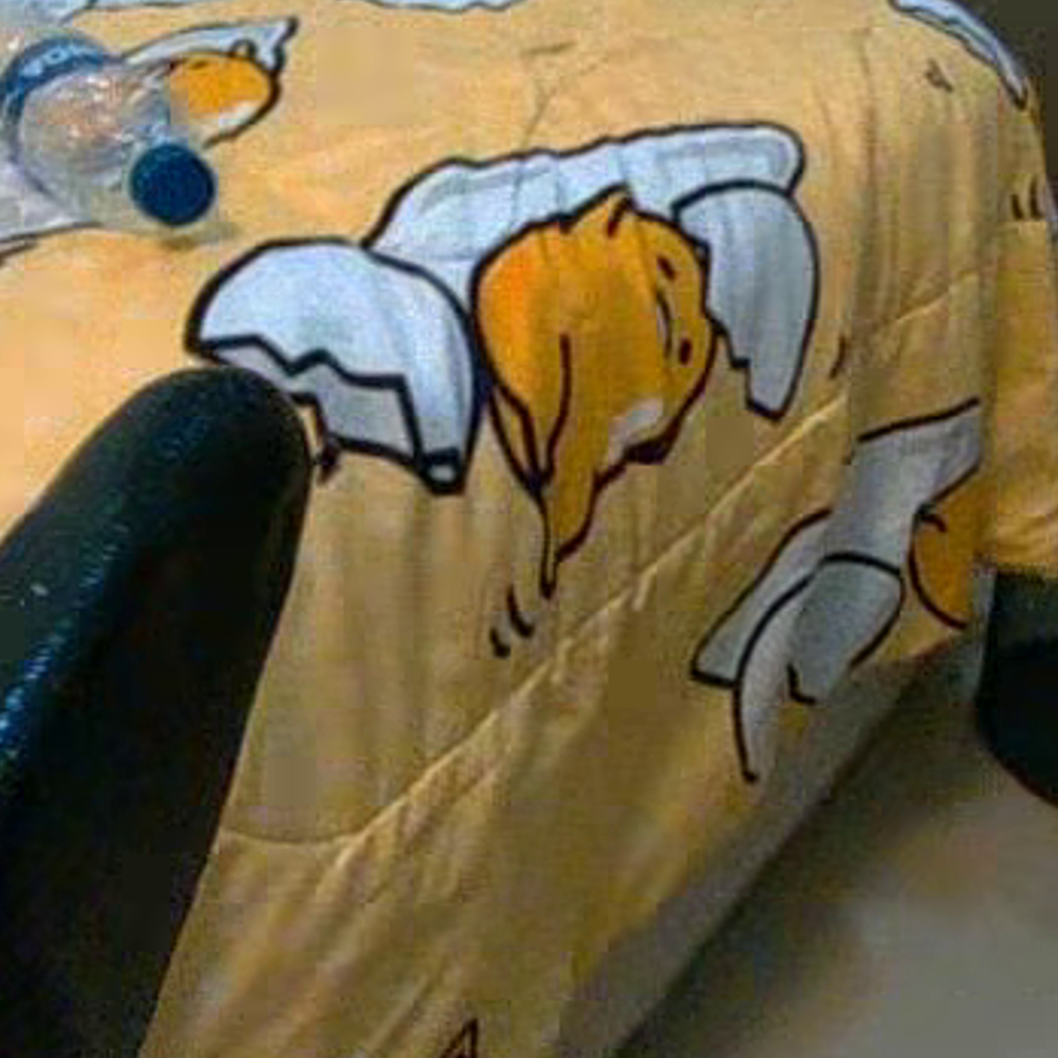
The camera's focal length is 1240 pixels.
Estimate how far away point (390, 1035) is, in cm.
43.6
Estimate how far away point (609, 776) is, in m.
0.555
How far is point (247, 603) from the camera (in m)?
0.090
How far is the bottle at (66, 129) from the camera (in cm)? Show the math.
True size ≈ 5.8 cm
Edges: (24, 173), (131, 65)
Size in pixels = √((131 − 24)² + (173 − 65)²) = 152 px
Distance = focal length × true size / size in pixels = 1240 × 5.8 / 152 = 47.3 cm
